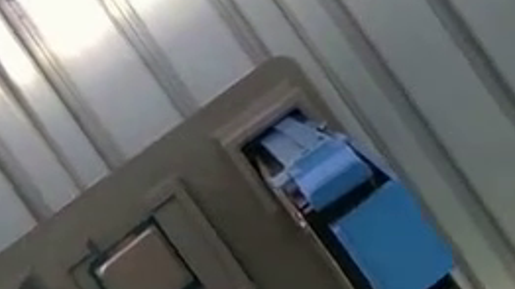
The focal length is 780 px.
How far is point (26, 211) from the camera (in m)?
0.345
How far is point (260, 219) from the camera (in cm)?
33.6
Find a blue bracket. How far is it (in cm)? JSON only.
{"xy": [368, 209], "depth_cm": 18.9}
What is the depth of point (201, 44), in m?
0.350
